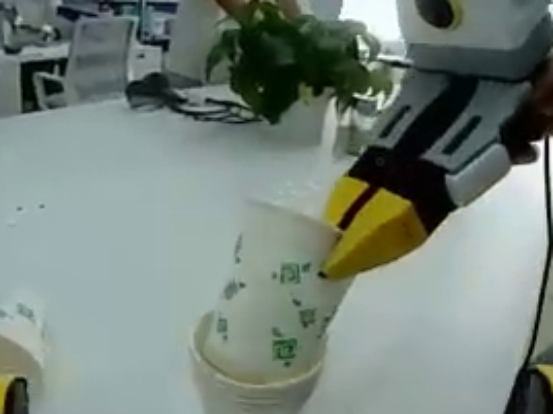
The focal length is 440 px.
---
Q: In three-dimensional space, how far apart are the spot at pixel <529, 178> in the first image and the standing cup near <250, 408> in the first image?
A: 0.888 m
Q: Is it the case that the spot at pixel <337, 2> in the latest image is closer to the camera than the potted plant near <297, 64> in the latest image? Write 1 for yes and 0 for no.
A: 0
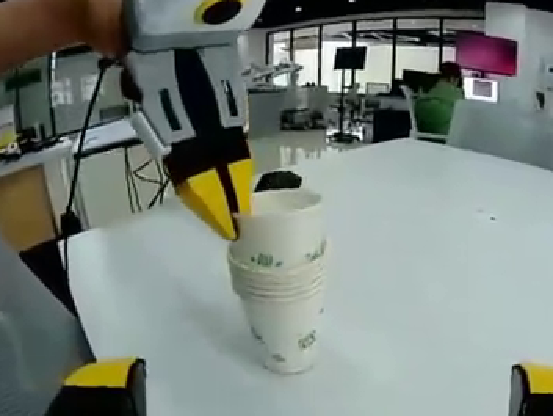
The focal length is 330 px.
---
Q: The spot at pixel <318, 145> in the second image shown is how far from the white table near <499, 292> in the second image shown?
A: 4.405 m
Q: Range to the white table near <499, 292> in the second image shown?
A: 0.314 m
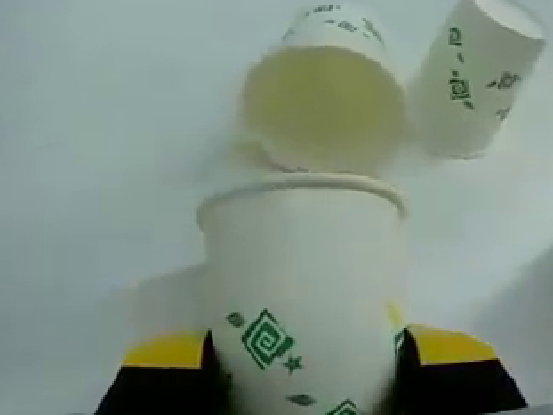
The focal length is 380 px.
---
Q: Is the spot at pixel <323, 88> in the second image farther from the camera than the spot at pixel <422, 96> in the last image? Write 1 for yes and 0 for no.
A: 1
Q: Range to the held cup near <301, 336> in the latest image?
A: 0.083 m
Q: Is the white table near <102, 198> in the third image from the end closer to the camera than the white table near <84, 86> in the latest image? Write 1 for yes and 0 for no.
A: 0
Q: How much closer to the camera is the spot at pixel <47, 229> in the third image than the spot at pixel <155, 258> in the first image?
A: 0.318 m
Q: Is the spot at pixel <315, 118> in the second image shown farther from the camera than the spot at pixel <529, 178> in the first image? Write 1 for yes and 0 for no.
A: 1
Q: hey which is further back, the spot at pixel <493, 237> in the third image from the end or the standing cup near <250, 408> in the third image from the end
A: the spot at pixel <493, 237> in the third image from the end
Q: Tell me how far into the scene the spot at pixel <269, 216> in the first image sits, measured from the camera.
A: 0.201 m
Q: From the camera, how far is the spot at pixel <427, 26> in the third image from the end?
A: 0.198 m
